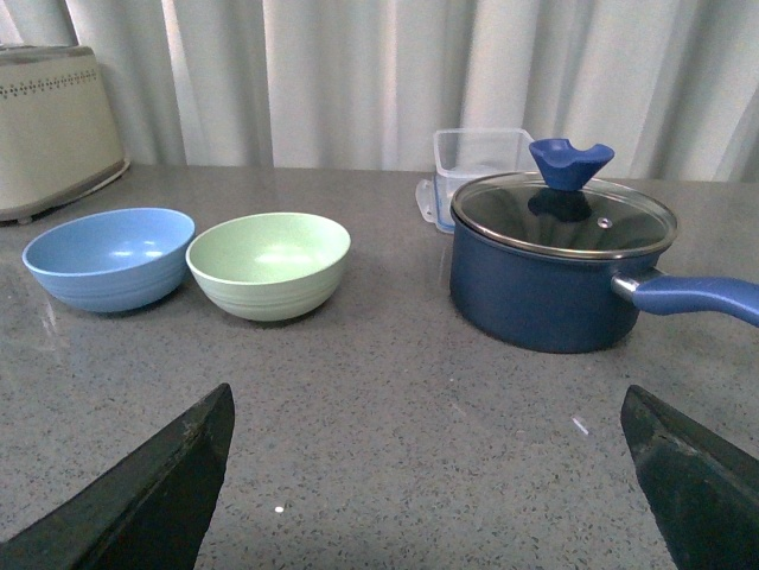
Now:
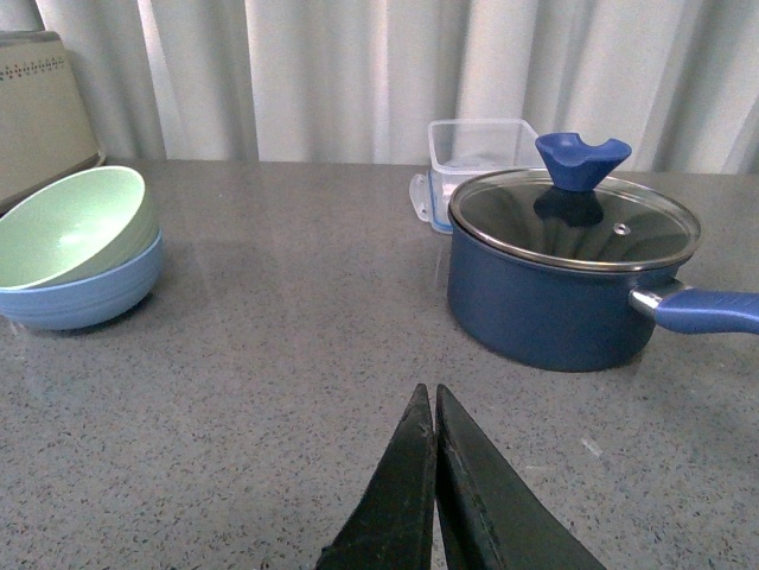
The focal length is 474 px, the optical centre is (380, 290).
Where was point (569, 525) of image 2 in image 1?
[554, 478]
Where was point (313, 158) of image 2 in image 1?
[325, 164]
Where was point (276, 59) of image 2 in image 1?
[292, 72]
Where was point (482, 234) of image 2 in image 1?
[480, 228]
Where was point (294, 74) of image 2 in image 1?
[308, 85]
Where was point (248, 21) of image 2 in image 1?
[266, 37]
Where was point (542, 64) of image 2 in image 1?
[541, 77]
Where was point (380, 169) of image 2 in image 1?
[388, 175]
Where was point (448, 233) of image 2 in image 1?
[451, 232]
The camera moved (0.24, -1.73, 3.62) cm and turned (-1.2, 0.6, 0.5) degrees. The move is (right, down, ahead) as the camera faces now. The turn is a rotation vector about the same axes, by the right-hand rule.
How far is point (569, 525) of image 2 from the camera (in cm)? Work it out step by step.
In image 1: (554, 478)
Lens distortion: small
Without the rotation = (554, 478) rotated by (1.2, -0.6, -0.5) degrees = (549, 464)
Disparity in y = 464 - 525 = -61 px
Pixels from centre = 464 - 290 = 174 px
Depth = (focal length · move down - pixels from centre · move ahead) / disparity = (474 · (-1.73) - 174 · 3.62) / (-61) = (-820.02 - 629.88) / (-61) = -1449.9 / (-61) = 23.8 cm
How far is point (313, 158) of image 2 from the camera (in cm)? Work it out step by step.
In image 1: (325, 164)
Lens distortion: small
Without the rotation = (325, 164) rotated by (1.2, -0.6, -0.5) degrees = (318, 154)
Disparity in x = 318 - 313 = 5 px, too small to triangulate
Depth ≈ 74.4 cm
